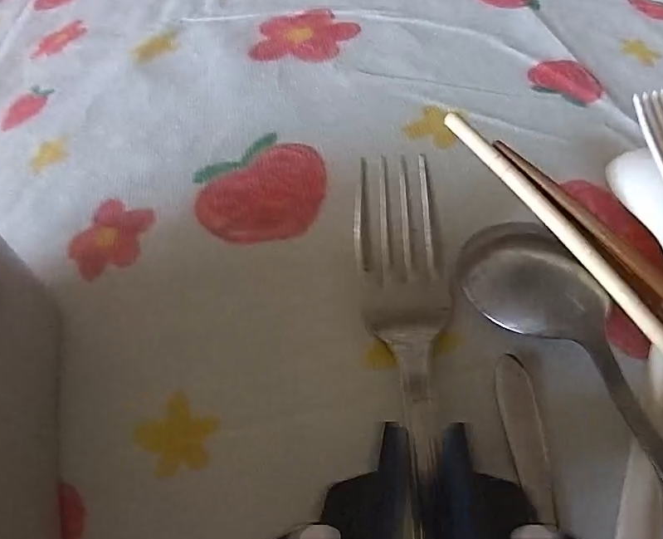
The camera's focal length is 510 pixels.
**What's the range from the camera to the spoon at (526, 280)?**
14.5 cm

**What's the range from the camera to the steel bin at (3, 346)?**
12.0 cm

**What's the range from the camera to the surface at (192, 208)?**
18.2 cm

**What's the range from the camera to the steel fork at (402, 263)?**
15.6 cm

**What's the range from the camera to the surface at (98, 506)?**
12.6 cm

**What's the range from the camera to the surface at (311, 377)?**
14.1 cm

